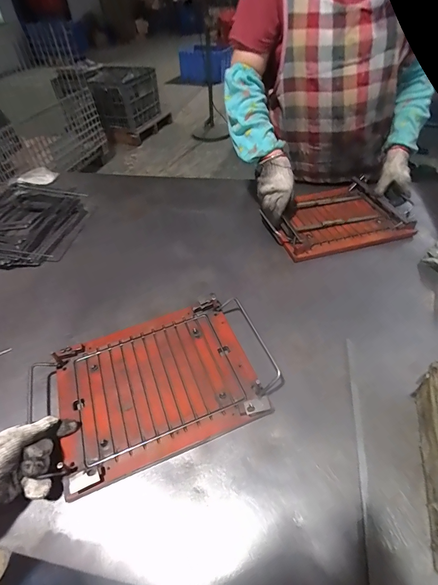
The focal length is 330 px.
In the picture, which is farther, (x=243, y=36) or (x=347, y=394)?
(x=243, y=36)

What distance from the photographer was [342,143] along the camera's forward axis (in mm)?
835

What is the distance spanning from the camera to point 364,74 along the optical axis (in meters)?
0.722

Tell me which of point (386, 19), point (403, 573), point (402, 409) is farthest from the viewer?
point (386, 19)

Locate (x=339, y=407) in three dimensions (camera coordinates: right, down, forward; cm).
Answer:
(18.1, 17.3, 48.9)

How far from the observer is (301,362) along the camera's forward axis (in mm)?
545

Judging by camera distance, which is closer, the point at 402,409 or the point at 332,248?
the point at 402,409

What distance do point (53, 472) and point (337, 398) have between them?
16.35 inches

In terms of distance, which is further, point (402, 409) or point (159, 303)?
point (159, 303)

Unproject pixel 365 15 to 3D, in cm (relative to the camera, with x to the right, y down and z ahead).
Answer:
(29.8, -56.5, 66.4)

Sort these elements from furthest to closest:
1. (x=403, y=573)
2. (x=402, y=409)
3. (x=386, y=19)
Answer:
1. (x=386, y=19)
2. (x=402, y=409)
3. (x=403, y=573)

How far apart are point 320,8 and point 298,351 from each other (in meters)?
0.683

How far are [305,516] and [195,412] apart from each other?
0.192m

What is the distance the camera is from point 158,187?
39.51 inches

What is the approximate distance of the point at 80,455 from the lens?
45.9 cm

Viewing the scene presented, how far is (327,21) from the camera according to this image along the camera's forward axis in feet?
2.189

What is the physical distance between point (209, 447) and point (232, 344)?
0.172 m

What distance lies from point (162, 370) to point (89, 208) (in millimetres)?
599

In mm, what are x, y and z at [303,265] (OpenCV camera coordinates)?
(213, -68, 824)

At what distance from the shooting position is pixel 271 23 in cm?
69.0

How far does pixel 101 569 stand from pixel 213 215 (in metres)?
0.836

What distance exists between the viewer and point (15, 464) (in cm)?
40.1

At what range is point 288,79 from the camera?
2.454ft
